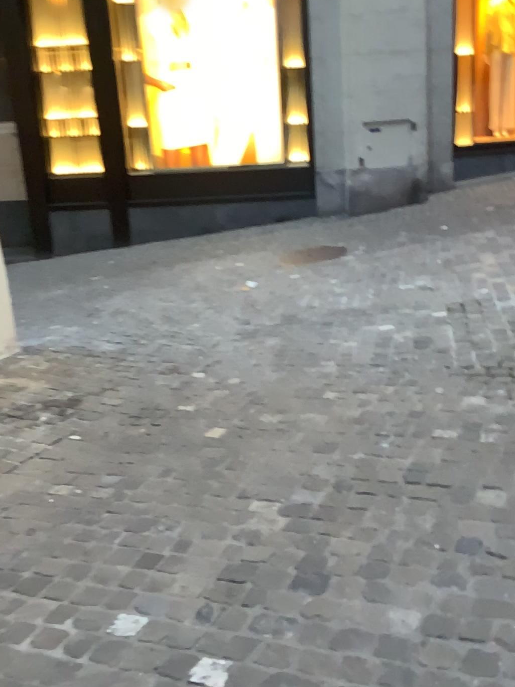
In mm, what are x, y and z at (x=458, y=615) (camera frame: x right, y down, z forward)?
(502, 680, 2013)

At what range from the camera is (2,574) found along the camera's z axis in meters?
2.50

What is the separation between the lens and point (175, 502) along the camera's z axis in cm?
286

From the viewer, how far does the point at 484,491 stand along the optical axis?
2638mm

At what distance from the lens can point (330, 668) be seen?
6.18ft

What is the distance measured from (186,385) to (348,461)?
4.57 feet

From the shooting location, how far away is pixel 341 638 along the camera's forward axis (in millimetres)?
1986

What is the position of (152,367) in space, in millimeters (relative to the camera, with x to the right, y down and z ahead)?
(-596, 135, 4574)

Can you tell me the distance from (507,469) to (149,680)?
4.82 feet

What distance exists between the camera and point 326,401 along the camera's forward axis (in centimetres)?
372

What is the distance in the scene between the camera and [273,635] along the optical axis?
203 centimetres

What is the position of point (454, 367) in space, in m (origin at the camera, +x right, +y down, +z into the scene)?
(0.99, 0.12, 3.98)

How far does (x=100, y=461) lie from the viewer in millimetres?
3337

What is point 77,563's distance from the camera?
8.19 feet
